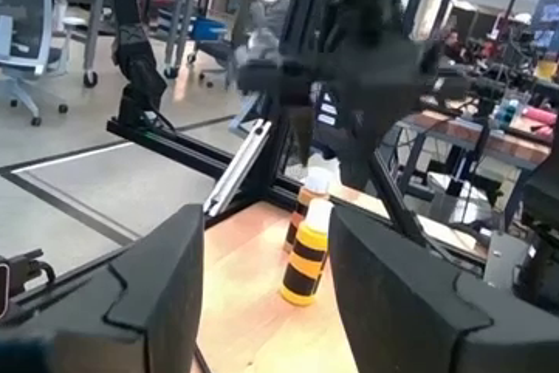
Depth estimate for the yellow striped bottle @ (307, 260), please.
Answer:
462mm.
